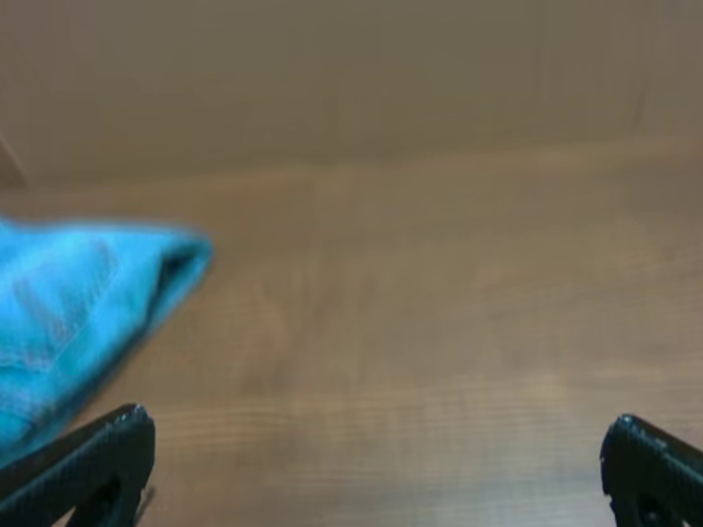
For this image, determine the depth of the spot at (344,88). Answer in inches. 22.4 in.
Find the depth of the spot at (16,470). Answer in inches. 2.7 in.
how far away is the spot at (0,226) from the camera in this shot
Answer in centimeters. 48.0 cm.
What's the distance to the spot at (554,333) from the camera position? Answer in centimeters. 34.0 cm.
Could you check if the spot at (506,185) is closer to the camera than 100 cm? Yes.
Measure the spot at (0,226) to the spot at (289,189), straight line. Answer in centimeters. 28.5 cm.
